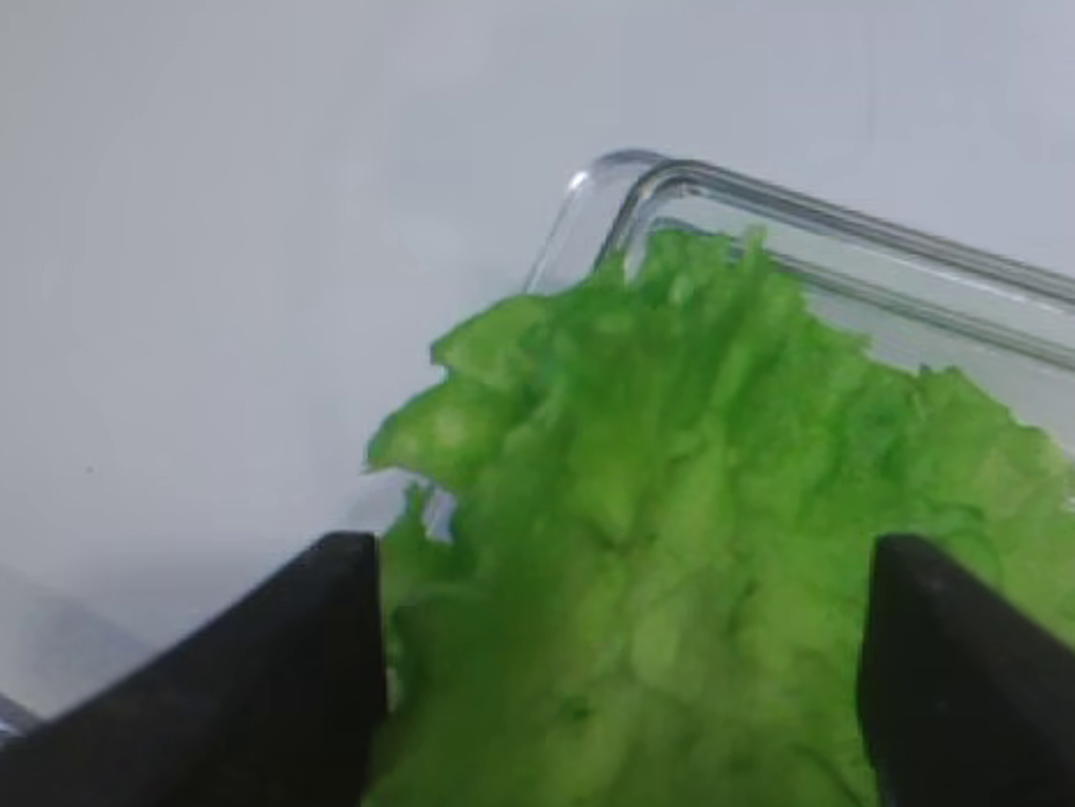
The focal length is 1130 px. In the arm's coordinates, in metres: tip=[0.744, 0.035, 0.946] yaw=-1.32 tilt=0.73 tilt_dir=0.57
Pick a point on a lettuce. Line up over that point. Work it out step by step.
Lettuce: pixel (713, 632)
Where the gripper would land: (705, 651)
Offset right in the image ≈ 0.001 m
Offset up in the image ≈ 0.003 m
Image right, in the arm's axes = (cos(yaw), sin(yaw)) = (cos(-1.32), sin(-1.32)) = (0.248, -0.969)
Image up, in the arm's axes = (-sin(yaw), cos(yaw)) = (0.969, 0.248)
Move = offset right * image right + offset up * image up = 0.001 * (0.248, -0.969) + 0.003 * (0.969, 0.248) = (0.003, 0.000) m
Target = tip + move = (0.744, 0.035) + (0.003, 0.000) = (0.747, 0.035) m
Distance to move = sqrt(0.003^2 + 0.000^2) = 0.003 m
Lined up before moving (within 0.02 m)? 0.003 < 0.02, so yes
